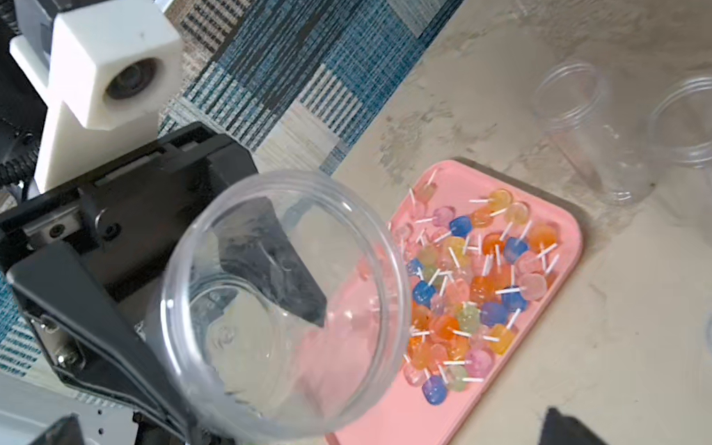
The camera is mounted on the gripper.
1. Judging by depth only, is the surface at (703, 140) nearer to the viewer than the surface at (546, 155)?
yes
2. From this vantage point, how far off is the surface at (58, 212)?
That's 173 millimeters.
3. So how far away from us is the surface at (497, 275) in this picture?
I'd say 459 millimeters.
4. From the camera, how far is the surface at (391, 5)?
Estimated at 767 millimeters.
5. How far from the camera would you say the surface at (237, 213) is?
Depth: 130 millimeters.
